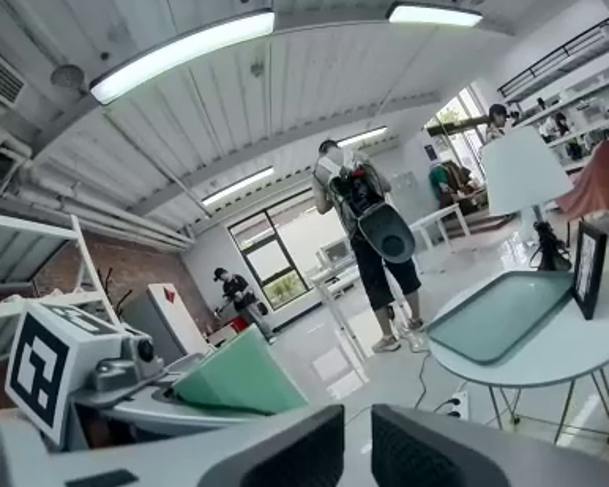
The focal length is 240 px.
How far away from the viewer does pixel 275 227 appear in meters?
4.687

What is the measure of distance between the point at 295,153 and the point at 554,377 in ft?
13.979

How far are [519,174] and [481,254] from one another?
290.2 cm

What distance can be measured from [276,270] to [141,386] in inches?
180.27

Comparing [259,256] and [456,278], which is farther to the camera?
[259,256]

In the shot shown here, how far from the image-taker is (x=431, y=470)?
46 mm

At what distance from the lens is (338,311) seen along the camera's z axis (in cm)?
254.6

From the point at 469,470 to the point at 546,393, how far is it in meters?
1.201

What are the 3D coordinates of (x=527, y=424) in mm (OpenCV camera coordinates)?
(833, 674, 483)

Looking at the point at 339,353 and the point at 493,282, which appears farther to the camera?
the point at 339,353

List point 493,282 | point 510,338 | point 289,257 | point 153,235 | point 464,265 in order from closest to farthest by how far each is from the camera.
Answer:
point 510,338 < point 493,282 < point 464,265 < point 153,235 < point 289,257

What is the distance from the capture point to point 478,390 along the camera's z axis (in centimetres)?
81.8

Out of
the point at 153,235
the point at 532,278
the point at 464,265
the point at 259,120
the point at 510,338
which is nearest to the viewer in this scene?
the point at 510,338

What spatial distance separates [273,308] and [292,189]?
2346mm

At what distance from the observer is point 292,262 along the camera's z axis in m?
4.574

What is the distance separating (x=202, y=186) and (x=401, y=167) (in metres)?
3.604

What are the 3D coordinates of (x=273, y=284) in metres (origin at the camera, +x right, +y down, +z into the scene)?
(-0.609, 0.785, 4.635)

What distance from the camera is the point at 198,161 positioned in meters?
3.238

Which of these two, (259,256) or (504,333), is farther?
(259,256)

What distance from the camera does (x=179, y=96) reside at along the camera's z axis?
2.072 metres

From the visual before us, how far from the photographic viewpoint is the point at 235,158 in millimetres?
3449

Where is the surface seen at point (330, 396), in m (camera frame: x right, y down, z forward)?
(0.161, 1.152, 1.560)

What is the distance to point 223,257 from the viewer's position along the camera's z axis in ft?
15.739
